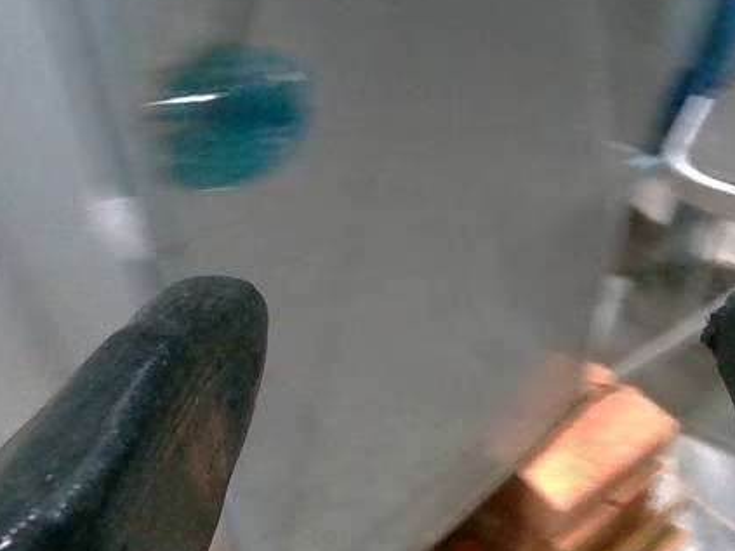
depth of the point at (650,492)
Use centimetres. 81.5 cm.
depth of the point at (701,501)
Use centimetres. 93.2 cm.
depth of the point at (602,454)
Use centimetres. 78.2 cm.
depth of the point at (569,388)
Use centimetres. 76.3 cm.
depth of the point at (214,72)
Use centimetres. 29.6 cm.
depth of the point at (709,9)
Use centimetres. 91.8 cm.
